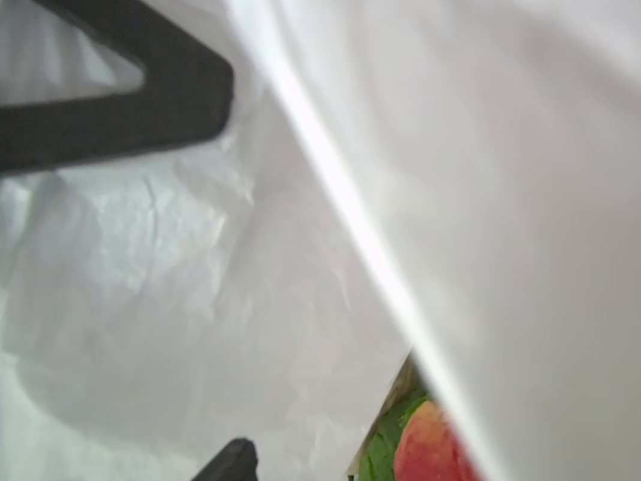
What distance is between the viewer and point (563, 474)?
0.130 m

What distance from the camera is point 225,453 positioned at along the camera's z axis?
0.304 ft

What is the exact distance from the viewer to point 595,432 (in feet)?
0.412

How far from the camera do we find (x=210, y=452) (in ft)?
0.470

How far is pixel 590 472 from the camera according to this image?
73 mm
